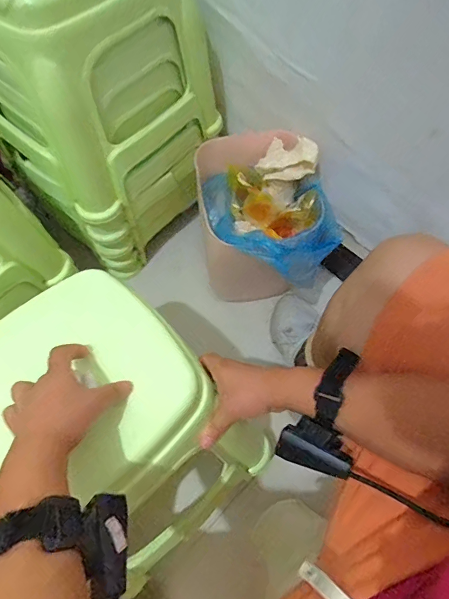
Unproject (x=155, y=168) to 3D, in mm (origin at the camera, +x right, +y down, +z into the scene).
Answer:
(-130, -248, 763)

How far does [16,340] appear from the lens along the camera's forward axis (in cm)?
47.7

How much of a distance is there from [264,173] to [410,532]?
0.58 metres

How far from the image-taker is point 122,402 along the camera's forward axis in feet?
1.35

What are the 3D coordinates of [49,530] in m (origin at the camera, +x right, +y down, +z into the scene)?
(-0.114, 0.150, 0.263)

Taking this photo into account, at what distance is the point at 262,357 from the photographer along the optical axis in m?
0.82

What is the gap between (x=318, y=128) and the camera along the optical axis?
2.172ft

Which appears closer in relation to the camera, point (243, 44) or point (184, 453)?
point (184, 453)

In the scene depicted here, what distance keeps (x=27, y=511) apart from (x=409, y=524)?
301 millimetres

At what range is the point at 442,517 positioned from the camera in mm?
332

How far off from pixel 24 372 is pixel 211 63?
0.58 metres

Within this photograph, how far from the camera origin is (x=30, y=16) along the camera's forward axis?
0.46 meters

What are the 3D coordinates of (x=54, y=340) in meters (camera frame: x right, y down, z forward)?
(-0.200, 0.049, 0.475)

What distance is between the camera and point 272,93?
0.69 meters

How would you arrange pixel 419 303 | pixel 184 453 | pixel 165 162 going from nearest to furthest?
1. pixel 419 303
2. pixel 184 453
3. pixel 165 162

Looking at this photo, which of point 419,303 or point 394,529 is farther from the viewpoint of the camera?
point 419,303

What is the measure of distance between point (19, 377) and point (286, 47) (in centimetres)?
58.0

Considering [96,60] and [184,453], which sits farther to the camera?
[96,60]

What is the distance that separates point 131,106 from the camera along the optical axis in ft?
2.10

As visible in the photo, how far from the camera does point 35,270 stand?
679 millimetres

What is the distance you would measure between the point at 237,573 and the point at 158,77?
82.2 centimetres

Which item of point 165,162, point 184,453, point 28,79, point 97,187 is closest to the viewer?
point 184,453

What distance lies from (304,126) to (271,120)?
77 mm
